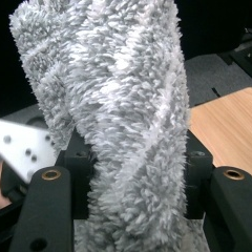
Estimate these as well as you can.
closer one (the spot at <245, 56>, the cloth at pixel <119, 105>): cloth at pixel <119, 105>
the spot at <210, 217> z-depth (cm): 7.1
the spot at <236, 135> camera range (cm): 48.4
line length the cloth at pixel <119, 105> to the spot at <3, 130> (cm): 14.6
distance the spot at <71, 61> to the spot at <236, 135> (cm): 47.5
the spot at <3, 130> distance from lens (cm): 18.1
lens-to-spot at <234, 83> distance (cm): 139.1
